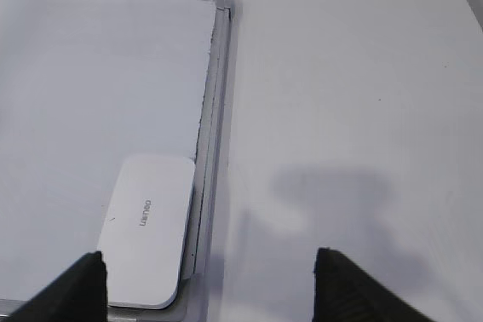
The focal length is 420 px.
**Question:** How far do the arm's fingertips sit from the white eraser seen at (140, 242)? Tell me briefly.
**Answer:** Something like 18.3 centimeters.

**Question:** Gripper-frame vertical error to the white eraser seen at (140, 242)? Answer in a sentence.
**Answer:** Shift 8.4 centimeters down.

